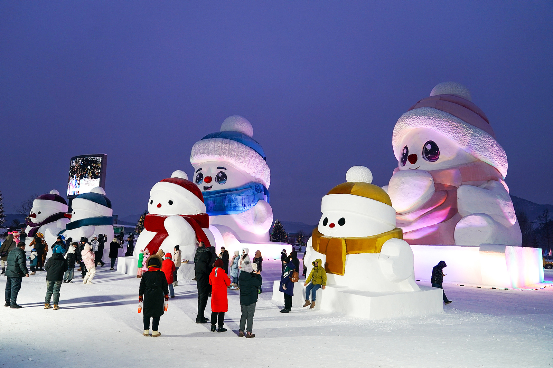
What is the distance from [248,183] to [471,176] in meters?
10.8

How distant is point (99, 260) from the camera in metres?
17.1

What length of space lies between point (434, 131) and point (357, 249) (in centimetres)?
894

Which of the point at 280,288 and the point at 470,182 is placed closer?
the point at 280,288

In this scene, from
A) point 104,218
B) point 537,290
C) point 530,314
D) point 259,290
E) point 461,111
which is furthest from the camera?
point 104,218

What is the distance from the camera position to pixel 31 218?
2236 cm

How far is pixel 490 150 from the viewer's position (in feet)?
50.8

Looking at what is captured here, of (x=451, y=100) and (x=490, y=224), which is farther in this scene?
(x=451, y=100)

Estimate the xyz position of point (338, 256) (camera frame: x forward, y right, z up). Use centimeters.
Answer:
(895, 139, -163)

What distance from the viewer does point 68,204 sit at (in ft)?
108

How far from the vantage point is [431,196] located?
15.3 meters

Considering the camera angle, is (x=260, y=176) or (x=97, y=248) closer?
(x=97, y=248)

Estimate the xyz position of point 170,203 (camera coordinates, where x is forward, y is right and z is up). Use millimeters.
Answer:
(13742, -3626, -682)

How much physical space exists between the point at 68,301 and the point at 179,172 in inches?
290

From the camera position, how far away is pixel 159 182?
13.9 m

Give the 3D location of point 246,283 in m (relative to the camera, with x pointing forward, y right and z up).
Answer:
(6.12, -0.46, -1.52)

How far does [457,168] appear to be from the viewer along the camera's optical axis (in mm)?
15617

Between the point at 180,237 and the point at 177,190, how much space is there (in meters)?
1.80

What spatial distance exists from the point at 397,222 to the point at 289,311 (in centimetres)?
905

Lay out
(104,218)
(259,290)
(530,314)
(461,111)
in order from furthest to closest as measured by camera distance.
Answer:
(104,218), (461,111), (530,314), (259,290)

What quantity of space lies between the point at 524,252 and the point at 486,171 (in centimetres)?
321

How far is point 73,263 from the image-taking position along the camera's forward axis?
10812mm

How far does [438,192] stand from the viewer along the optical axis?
15.6 metres
